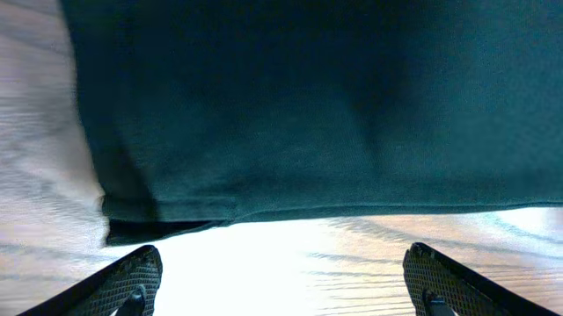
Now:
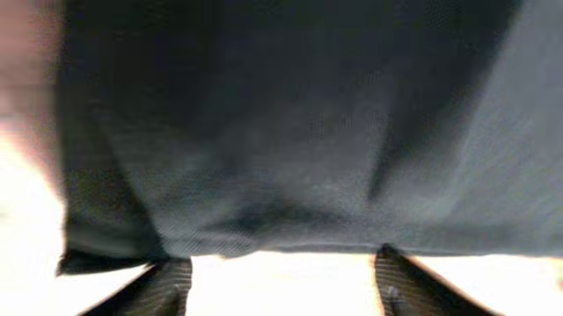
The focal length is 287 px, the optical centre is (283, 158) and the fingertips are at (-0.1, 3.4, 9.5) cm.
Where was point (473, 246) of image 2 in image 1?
[491, 196]
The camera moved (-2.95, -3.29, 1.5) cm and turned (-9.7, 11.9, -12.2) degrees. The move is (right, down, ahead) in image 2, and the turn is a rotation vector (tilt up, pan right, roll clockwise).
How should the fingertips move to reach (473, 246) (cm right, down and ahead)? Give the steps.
Same point in image 1: (491, 196)
Lens distortion: small
Corrected for the turn = (491, 196) rotated by (9.7, -11.9, 12.2) degrees = (403, 178)
Shift in x = 403 - 473 = -70 px
Pixels from centre = 403 - 283 = 120 px
Depth = (focal length * move right - pixels from centre * move ahead) / shift = (287 * (-2.95) - 120 * 1.5) / (-70) = (-846.65 - 180) / (-70) = -1026.65 / (-70) = 14.7 cm
Right of the camera ~ 9.9 cm
Down from the camera ~ 4.6 cm
Offset = (right, down, depth) - fingertips = (9.9, 4.6, 14.7) - (-0.1, 3.4, 9.5) = (10.0, 1.2, 5.2) cm
Is that point where the fingertips would close? no
